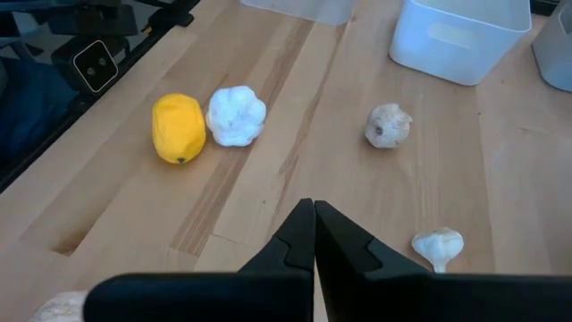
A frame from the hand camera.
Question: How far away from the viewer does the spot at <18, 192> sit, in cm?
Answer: It's 24.9 cm away.

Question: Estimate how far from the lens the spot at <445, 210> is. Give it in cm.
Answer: Estimated at 26.7 cm.

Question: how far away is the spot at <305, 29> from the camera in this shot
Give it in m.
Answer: Somewhere near 0.429 m.

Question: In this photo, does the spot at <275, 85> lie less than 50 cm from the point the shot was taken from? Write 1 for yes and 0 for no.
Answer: 1

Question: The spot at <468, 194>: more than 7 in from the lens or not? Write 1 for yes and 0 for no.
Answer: 1

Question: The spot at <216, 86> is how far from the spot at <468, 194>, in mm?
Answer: They're about 294 mm apart.

